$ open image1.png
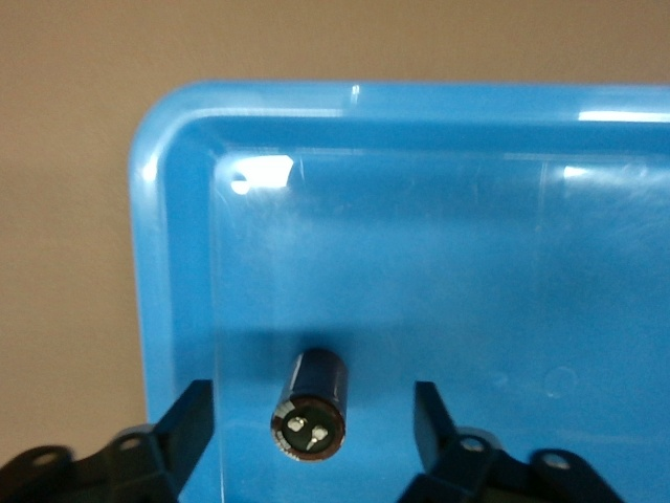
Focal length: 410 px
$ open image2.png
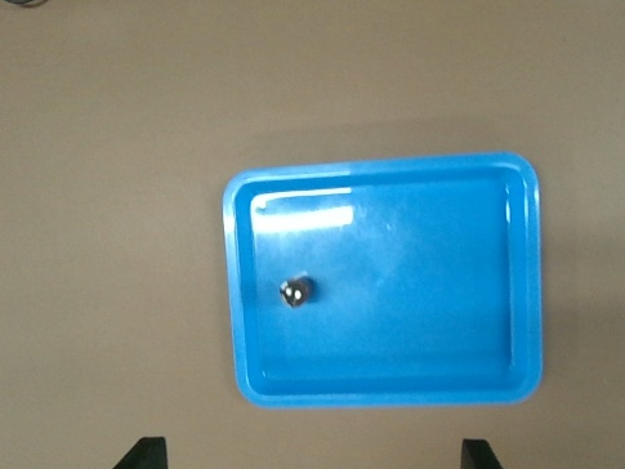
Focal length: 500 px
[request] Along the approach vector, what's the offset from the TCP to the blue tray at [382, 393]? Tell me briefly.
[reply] Around 0.377m to go.
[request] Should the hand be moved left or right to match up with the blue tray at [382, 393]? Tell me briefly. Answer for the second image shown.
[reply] Right, judging by the image.
